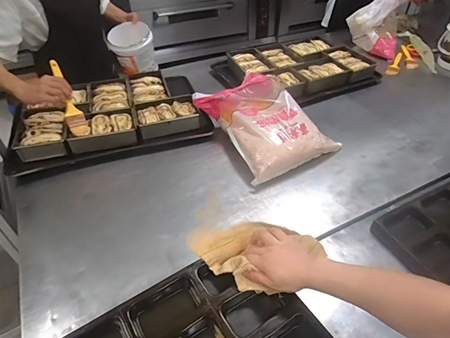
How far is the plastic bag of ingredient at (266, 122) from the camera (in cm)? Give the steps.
Opposite edges: (193, 96), (340, 147)
Physical size ~ 47.2 cm
Size in pixels = sqrt((340 - 193)**2 + (147 - 96)**2) = 156 px
Focal length ~ 320 px
Depth = focal length * physical size / size in pixels = 320 * 47.2 / 156 = 96.8 cm
